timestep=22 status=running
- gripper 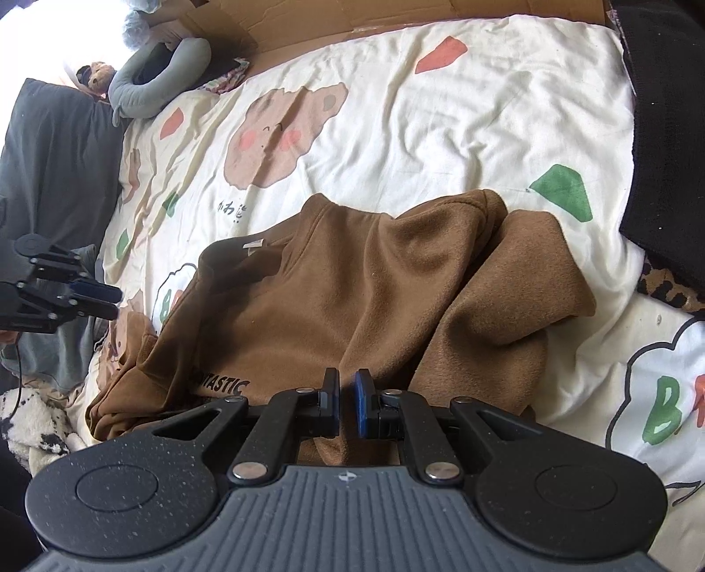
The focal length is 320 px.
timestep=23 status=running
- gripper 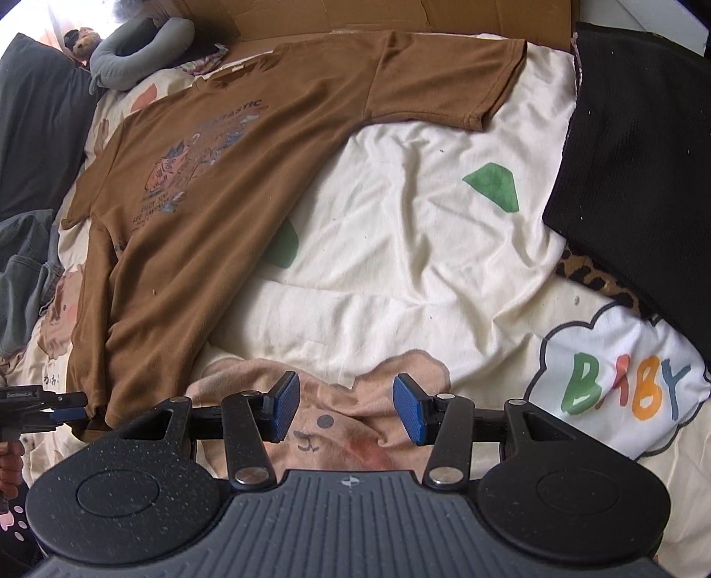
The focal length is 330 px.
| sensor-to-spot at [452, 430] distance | 76 millimetres. |
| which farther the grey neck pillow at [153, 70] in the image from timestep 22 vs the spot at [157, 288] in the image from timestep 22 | The grey neck pillow at [153, 70] in the image from timestep 22. |
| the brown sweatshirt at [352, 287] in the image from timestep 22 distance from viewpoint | 238 millimetres. |
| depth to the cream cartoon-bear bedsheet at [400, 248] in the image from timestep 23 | 262 millimetres. |
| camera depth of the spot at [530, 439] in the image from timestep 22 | 61 millimetres. |
